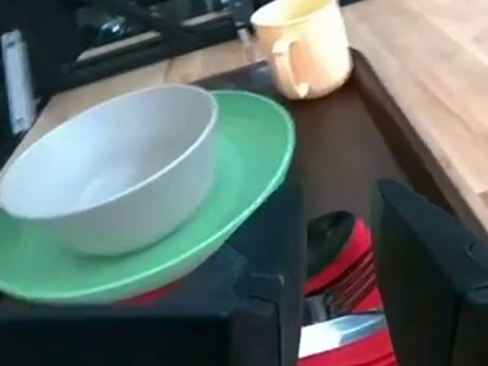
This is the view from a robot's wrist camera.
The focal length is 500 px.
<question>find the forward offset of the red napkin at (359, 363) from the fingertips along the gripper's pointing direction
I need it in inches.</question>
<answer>Something like 3.3 inches.</answer>
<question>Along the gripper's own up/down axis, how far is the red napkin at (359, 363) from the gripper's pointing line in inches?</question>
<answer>Around 5.6 inches down, I think.</answer>
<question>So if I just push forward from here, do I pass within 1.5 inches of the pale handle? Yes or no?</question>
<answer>no</answer>
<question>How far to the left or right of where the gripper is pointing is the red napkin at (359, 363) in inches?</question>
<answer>I'd say 0.9 inches to the right.</answer>
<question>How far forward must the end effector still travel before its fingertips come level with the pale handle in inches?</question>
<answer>Close to 13.4 inches.</answer>
